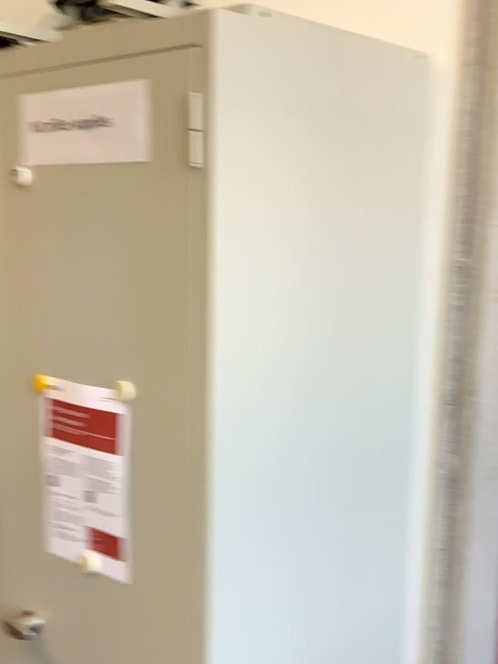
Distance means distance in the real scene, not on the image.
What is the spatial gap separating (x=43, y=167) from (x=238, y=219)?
0.34 m

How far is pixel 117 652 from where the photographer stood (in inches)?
54.2

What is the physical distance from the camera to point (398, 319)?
1559 millimetres

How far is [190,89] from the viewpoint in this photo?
1.18 meters

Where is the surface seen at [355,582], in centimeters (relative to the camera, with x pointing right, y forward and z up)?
(18, 156, -43)

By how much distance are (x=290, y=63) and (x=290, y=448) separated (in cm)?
55

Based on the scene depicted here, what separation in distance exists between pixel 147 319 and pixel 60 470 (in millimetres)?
322

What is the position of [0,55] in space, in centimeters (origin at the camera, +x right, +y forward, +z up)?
(-38, 145, 42)

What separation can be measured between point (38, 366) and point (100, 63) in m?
0.46

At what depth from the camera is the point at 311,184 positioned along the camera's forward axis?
4.39 feet

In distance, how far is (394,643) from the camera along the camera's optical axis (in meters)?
1.67

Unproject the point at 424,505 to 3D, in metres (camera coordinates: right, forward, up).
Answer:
(0.30, 1.57, -0.30)

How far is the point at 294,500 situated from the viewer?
4.64ft

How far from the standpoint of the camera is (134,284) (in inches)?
50.3

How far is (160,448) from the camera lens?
1266mm

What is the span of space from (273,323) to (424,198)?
1.34ft

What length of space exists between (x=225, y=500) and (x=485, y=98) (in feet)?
2.52

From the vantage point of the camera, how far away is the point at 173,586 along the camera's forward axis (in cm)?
128
